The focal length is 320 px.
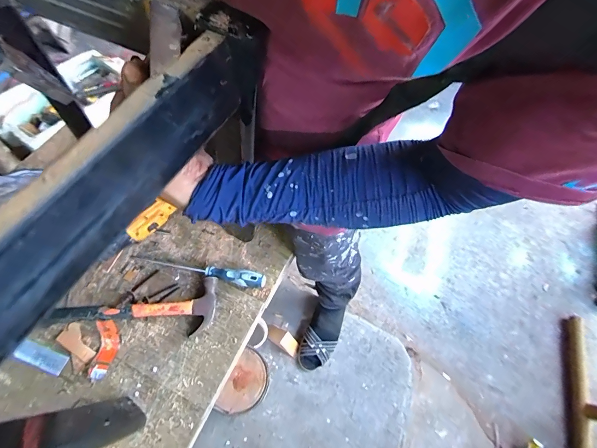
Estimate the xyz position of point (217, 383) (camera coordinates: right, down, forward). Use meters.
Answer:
(-0.131, 0.260, 0.527)

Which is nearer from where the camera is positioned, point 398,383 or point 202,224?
point 202,224

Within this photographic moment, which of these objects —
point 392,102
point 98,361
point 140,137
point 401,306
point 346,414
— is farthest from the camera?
point 401,306

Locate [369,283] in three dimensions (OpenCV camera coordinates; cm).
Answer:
(27.8, 23.5, 127.4)

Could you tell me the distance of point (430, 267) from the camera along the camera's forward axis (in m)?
1.344

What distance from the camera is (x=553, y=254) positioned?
144.6 cm

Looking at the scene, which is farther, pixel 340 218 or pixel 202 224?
pixel 202 224

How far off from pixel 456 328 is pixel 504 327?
0.713ft

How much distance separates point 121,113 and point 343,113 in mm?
204

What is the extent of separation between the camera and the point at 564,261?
144.4cm

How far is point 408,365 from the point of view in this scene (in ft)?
3.523

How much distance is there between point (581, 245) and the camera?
53.71 inches

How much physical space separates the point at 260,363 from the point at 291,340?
0.215 metres

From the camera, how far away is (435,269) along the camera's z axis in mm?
1342

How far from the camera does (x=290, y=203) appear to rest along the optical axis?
31.0 cm

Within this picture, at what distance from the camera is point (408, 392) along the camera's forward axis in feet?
3.331

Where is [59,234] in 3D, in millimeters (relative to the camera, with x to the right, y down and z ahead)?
(-147, 7, 199)

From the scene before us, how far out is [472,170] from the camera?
231 millimetres

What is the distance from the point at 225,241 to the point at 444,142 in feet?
1.540

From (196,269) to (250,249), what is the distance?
0.350ft

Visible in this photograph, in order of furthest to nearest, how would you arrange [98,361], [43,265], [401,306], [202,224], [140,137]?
[401,306]
[202,224]
[98,361]
[140,137]
[43,265]

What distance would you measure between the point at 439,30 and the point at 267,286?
19.91 inches
